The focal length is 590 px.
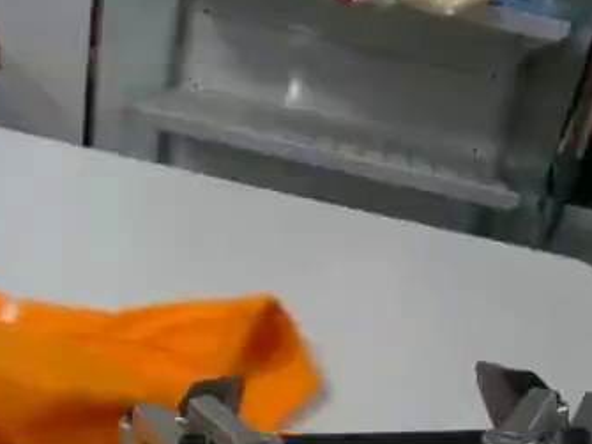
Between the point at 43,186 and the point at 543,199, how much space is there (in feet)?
3.079

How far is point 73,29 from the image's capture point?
1.891 metres

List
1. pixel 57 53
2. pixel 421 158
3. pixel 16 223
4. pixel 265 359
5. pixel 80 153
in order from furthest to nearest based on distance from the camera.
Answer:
pixel 57 53, pixel 421 158, pixel 80 153, pixel 16 223, pixel 265 359

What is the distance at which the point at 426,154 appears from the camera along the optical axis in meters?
1.454

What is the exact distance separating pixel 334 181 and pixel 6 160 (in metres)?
1.109

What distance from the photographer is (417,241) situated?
613 mm

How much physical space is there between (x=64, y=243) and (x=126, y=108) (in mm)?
953

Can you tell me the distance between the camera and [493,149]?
5.181 ft

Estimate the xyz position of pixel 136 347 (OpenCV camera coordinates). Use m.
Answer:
(-0.090, 0.072, 0.340)

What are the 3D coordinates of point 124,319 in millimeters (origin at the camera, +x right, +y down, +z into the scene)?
(-103, 59, 362)

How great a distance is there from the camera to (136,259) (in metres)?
0.451

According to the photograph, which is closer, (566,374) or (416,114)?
(566,374)

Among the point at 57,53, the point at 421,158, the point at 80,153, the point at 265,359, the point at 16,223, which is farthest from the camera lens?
the point at 57,53

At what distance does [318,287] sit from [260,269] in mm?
49

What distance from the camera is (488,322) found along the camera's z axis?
0.460m

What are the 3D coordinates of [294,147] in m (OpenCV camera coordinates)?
(0.000, -0.161, 1.303)

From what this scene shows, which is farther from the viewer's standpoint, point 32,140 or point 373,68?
point 373,68

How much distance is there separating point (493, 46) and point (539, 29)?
0.333 metres

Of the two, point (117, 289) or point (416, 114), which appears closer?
point (117, 289)

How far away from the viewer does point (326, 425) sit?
30.6 centimetres

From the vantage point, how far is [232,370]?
0.334 m

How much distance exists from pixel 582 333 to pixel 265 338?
28.8cm

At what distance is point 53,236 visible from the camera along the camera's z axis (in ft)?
1.528
